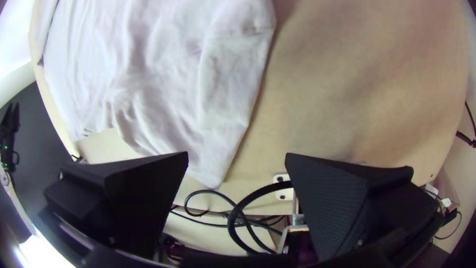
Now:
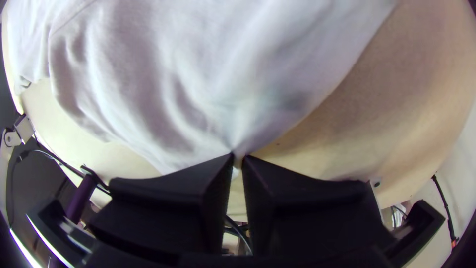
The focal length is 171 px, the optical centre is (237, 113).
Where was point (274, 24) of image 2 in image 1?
[210, 85]
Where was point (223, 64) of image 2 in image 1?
[198, 109]
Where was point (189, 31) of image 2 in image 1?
[179, 97]
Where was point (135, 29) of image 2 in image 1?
[157, 99]
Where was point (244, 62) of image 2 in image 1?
[206, 106]
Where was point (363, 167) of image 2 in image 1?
[330, 154]
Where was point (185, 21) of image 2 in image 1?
[176, 93]
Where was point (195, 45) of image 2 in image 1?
[184, 103]
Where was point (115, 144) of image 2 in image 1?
hidden
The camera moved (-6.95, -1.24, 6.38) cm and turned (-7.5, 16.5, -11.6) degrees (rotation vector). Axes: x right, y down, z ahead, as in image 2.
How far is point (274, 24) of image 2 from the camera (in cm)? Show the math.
Same point in image 1: (210, 85)
Lens distortion: too large to triangulate
Depth ≈ 6.2 cm
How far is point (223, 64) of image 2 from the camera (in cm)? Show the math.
Same point in image 1: (198, 109)
Lens distortion: small
With the camera's turn undone = (198, 109) rotated by (7.5, -16.5, 11.6) degrees = (144, 70)
Shift in x = 144 - 223 = -79 px
Pixels from centre = 144 - 237 = -93 px
Depth = (focal length · move right - pixels from centre · move ahead) / shift = (171 · (-6.95) - (-93) · 6.38) / (-79) = (-1188.45 - (-593.34)) / (-79) = -595.11 / (-79) = 7.5 cm
